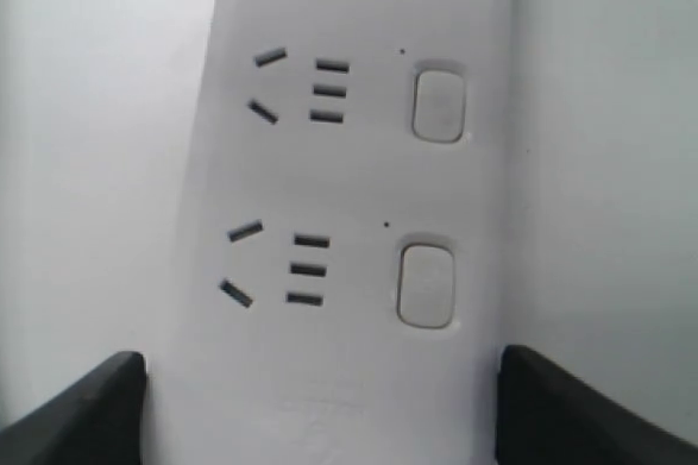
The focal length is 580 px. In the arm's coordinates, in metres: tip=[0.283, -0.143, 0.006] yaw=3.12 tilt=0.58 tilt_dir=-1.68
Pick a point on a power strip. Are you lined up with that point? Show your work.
Power strip: at (331, 404)
Going straight down, the gripper lands at: (323, 415)
Gap right in the picture ≈ 0.001 m
Gap up in the picture ≈ 0.002 m
Picture right, in the arm's axes = (cos(yaw), sin(yaw)) = (cos(3.12), sin(3.12)) = (-1.000, 0.022)
Picture up, in the arm's axes = (-sin(yaw), cos(yaw)) = (-0.022, -1.000)
Move = gap right × picture right + gap up × picture up = 0.001 × (-1.000, 0.022) + 0.002 × (-0.022, -1.000) = (-0.001, -0.002) m
Target = tip + move = (0.283, -0.143) + (-0.001, -0.002) = (0.282, -0.145) m
Length of the move = √((-0.001)² + (-0.002)²) = 0.002 m
Lined up (within 0.02 m)? 0.002 < 0.02, so yes
